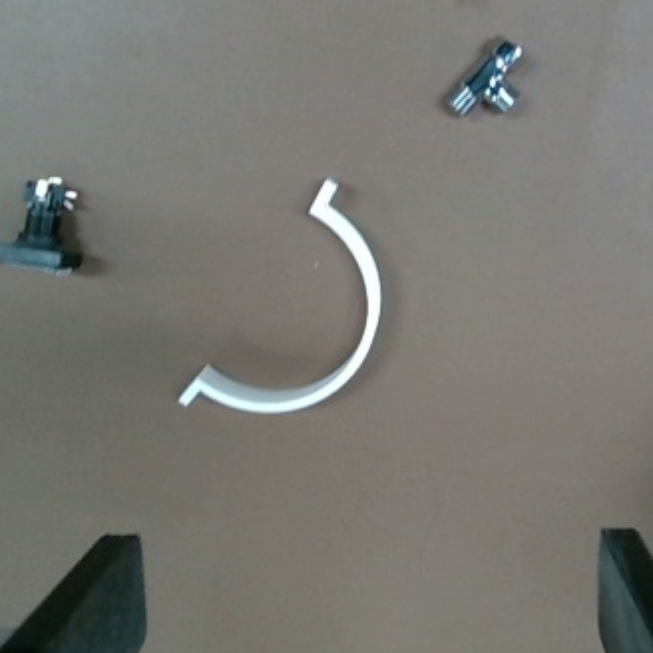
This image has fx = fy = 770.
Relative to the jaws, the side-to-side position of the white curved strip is 12.3 cm left.
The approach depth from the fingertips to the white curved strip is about 39.8 cm.
